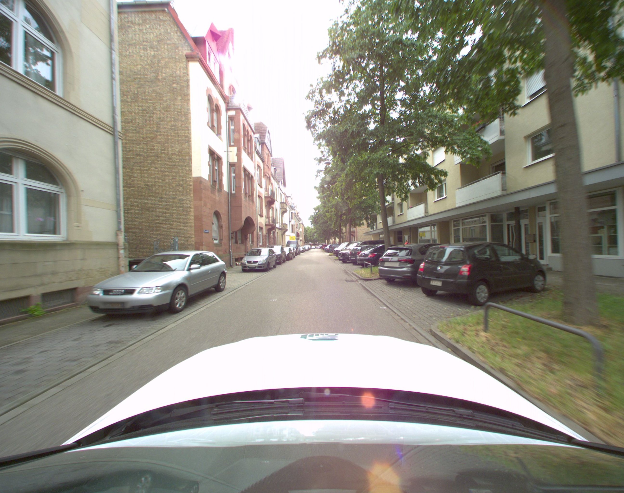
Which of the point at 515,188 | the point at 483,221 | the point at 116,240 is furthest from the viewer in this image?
the point at 483,221

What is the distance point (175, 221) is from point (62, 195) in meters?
7.20

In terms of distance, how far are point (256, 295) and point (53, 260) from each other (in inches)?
194

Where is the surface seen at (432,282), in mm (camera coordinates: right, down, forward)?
(3068, 964, 6164)

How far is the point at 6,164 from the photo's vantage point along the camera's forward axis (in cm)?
537

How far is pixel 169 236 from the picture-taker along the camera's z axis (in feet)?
43.8

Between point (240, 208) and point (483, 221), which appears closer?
point (483, 221)

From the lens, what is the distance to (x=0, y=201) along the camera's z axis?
5241 millimetres

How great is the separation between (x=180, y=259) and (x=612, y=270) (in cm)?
1447

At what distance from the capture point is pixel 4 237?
5.04m

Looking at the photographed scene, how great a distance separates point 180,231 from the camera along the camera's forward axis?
13356mm

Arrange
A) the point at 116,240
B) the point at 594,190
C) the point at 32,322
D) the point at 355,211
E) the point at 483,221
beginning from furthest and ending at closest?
the point at 355,211 > the point at 483,221 > the point at 594,190 > the point at 116,240 > the point at 32,322

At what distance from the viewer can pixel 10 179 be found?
203 inches

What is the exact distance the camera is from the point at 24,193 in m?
5.39

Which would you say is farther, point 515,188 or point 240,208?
point 240,208

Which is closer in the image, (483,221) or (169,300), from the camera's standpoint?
(169,300)

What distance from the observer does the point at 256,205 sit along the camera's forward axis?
84.1 feet

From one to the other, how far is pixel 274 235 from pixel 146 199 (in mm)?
23551

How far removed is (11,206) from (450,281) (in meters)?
10.6

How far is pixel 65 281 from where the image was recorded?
5946 mm

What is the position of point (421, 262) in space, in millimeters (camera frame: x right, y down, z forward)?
(3045, 509, 6755)

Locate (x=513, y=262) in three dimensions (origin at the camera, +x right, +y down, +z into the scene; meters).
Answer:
(5.05, 0.45, 5.99)

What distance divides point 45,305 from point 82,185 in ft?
10.5
